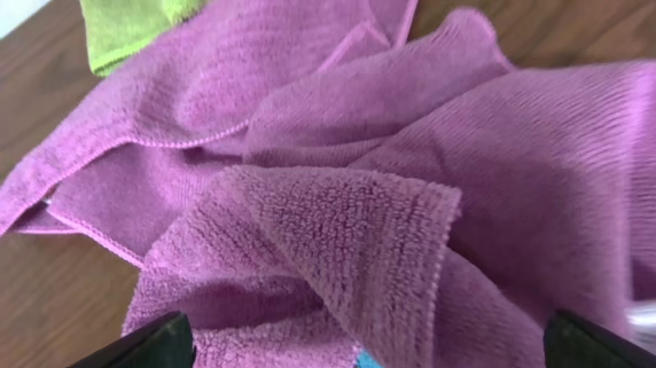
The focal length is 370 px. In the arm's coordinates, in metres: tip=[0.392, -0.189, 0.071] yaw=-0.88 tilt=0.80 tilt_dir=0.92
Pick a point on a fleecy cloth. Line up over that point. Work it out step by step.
Fleecy cloth: at (126, 23)
Going straight down, the gripper lands at: (376, 340)
Error right in the image: about -0.175 m
Error up in the image: about 0.196 m
Image right, in the arm's axes = (cos(yaw), sin(yaw)) = (cos(-0.88), sin(-0.88)) = (0.637, -0.771)
Image up, in the arm's axes = (-sin(yaw), cos(yaw)) = (0.771, 0.637)
Move = error right * image right + error up * image up = -0.175 * (0.637, -0.771) + 0.196 * (0.771, 0.637) = (0.040, 0.260) m
Goal = tip + move = (0.392, -0.189) + (0.040, 0.260) = (0.432, 0.071) m
Length of the move = sqrt(0.040^2 + 0.260^2) = 0.263 m
Lined up before the move (within 0.02 m)? 0.263 >= 0.02, so no
